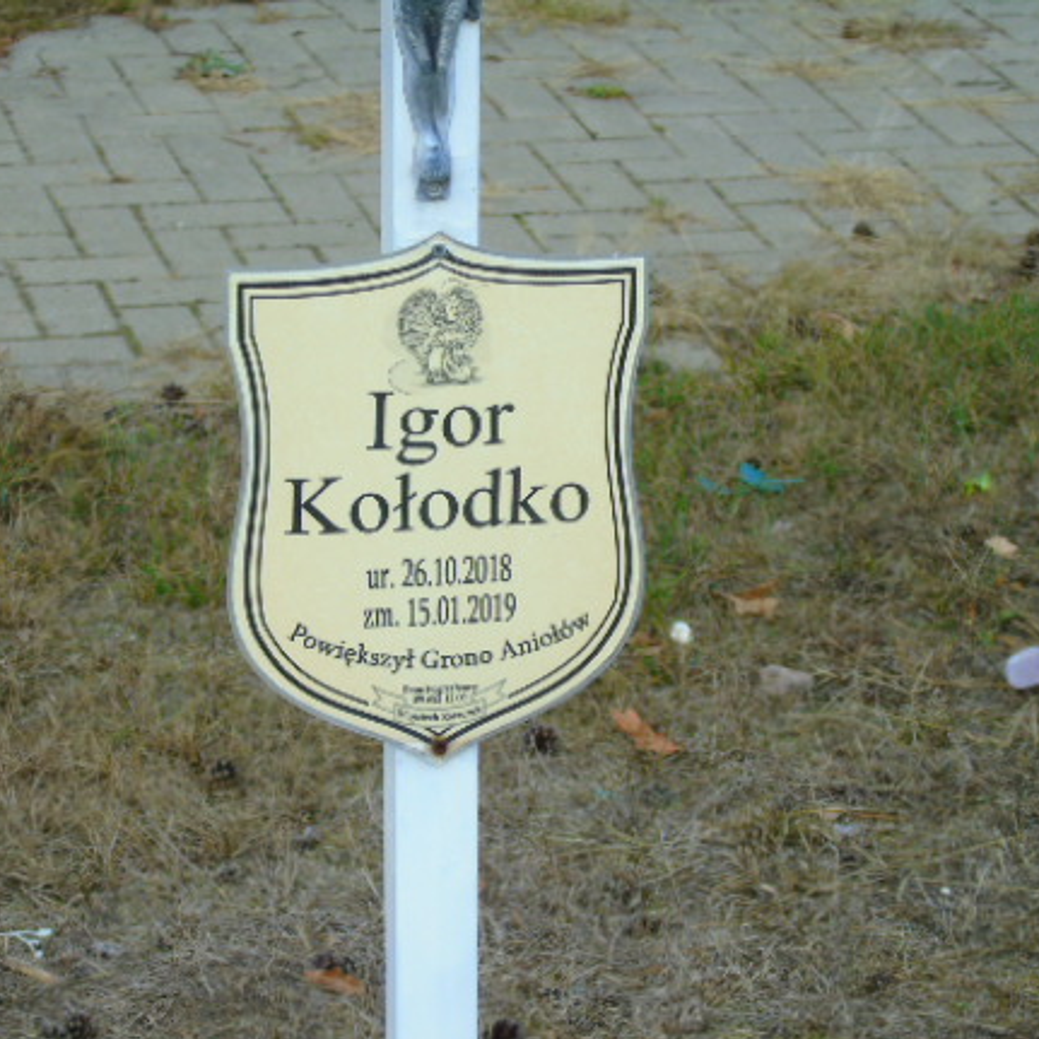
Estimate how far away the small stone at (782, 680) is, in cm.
417.7
